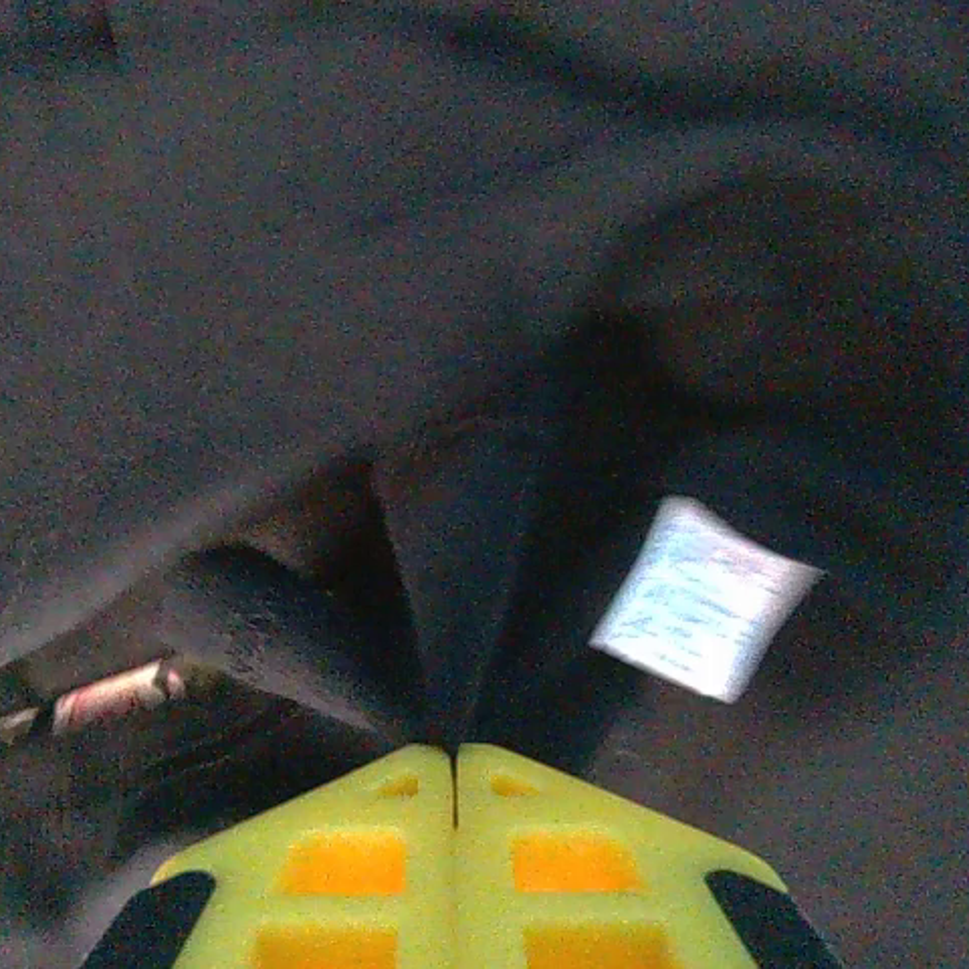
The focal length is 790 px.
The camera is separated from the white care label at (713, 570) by 144 millimeters.
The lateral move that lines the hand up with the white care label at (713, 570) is 47 millimeters to the right.
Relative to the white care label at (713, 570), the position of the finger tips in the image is lower.
